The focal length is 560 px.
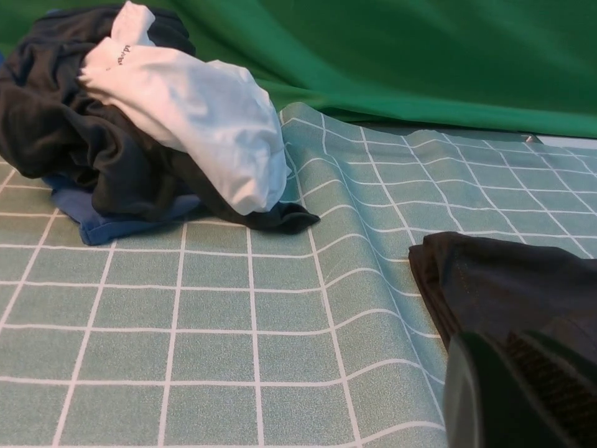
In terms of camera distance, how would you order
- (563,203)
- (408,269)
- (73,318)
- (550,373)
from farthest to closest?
(563,203)
(408,269)
(73,318)
(550,373)

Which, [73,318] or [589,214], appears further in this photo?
[589,214]

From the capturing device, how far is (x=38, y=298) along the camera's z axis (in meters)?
0.33

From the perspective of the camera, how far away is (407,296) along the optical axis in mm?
378

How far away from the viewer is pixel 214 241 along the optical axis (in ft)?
1.32

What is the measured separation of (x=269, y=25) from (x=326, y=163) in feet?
0.64

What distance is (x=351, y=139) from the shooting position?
57.8 cm

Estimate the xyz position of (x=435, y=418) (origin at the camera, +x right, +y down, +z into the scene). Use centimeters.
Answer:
(6.8, 9.8, 28.4)

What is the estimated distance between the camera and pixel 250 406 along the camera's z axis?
11.16 inches

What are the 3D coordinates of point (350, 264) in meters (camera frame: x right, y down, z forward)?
(0.035, 0.027, 0.374)

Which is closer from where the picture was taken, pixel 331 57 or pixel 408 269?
pixel 408 269

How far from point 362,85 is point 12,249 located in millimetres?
410

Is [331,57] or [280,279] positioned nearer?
[280,279]

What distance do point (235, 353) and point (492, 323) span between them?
0.525 feet

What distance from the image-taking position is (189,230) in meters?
0.41

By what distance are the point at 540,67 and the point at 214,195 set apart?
42.8 cm

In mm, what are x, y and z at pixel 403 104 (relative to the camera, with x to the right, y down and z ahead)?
(116, -133, 631)

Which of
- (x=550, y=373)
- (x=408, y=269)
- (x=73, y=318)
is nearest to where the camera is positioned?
(x=550, y=373)

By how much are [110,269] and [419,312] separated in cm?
20.3

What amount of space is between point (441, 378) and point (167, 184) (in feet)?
0.73

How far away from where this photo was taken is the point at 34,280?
1.126 feet

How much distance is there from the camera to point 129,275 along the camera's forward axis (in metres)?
0.36

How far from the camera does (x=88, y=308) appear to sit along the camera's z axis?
1.077 feet
